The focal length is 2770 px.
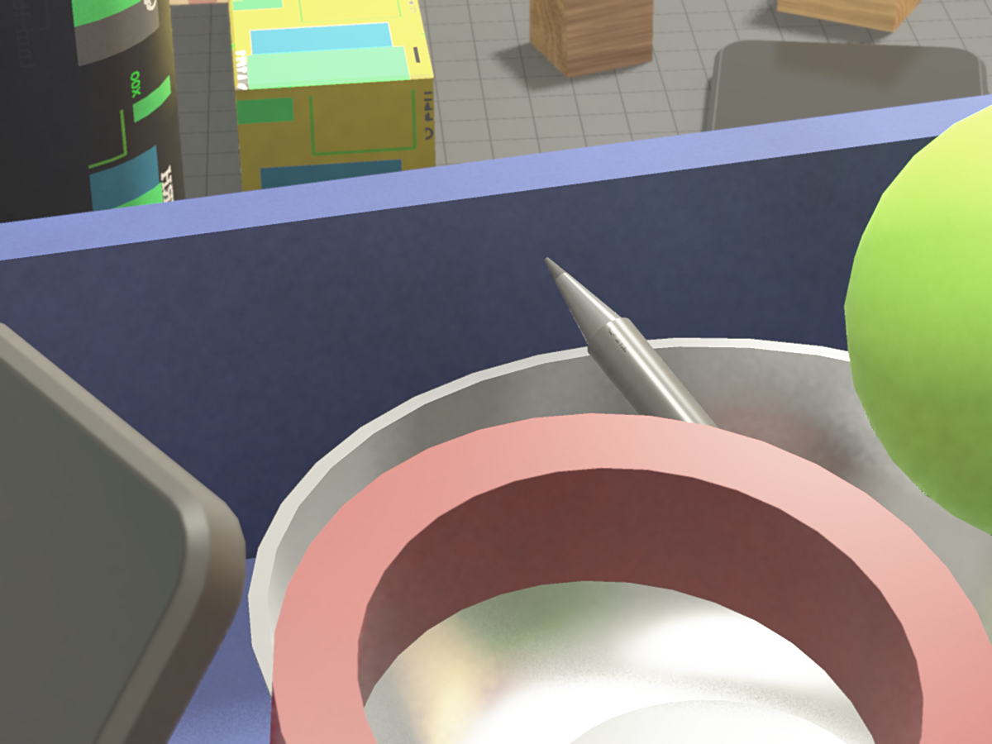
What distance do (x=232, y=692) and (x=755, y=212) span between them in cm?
13.2

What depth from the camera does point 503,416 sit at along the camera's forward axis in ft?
1.623

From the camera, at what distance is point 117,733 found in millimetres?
276

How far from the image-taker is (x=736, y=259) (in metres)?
0.527

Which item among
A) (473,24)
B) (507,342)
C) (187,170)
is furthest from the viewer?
(473,24)

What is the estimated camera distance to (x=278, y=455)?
0.523 meters

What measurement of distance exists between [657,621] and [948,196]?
0.116 metres

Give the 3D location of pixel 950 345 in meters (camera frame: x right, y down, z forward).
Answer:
(0.067, -0.004, 0.412)

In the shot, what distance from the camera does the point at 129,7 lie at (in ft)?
1.897

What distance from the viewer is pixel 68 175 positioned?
58.6 centimetres

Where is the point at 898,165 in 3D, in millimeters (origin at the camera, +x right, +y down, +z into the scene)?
(76, -39, 525)

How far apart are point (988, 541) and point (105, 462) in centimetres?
23.4

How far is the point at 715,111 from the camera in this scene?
68.3 cm

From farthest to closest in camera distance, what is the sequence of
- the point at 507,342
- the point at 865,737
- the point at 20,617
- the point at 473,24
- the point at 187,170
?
the point at 473,24 > the point at 187,170 > the point at 507,342 > the point at 865,737 > the point at 20,617

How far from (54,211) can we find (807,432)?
0.589ft

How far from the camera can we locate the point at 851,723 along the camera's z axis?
0.482 m

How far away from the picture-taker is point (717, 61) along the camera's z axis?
708 mm

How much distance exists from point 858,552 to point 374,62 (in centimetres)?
27.6

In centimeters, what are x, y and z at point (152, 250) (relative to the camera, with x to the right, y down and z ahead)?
(-6.1, -2.2, 49.4)

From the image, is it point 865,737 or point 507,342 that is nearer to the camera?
point 865,737

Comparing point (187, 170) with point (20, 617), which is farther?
point (187, 170)

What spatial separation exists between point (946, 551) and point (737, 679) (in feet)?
0.141

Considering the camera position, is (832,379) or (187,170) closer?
(832,379)
